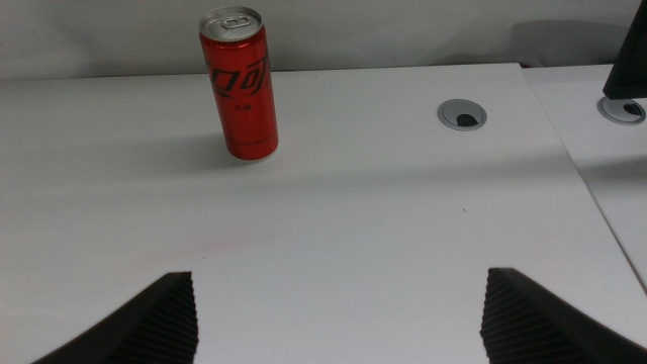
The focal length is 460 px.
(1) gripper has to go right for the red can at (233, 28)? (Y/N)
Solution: N
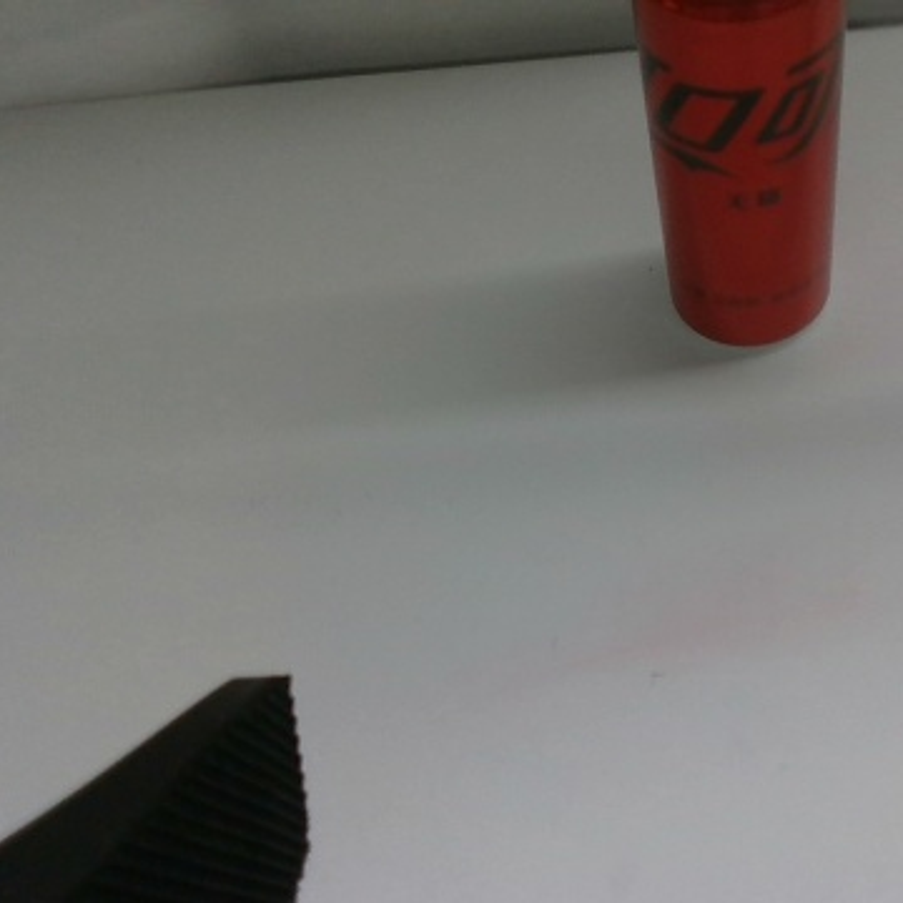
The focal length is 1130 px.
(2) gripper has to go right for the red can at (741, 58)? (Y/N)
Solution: Y
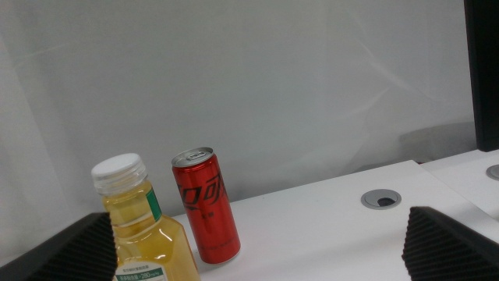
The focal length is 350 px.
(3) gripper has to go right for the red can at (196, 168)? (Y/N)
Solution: N
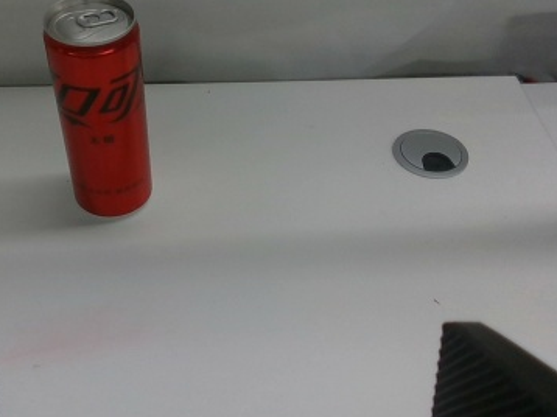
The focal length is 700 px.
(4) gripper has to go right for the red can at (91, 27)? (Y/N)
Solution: N
